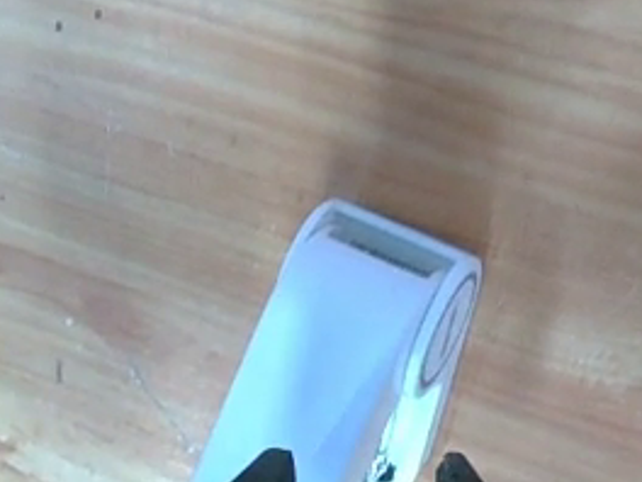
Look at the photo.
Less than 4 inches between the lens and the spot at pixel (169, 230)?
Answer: nope
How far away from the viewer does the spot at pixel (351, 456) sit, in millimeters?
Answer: It's about 160 millimeters away.
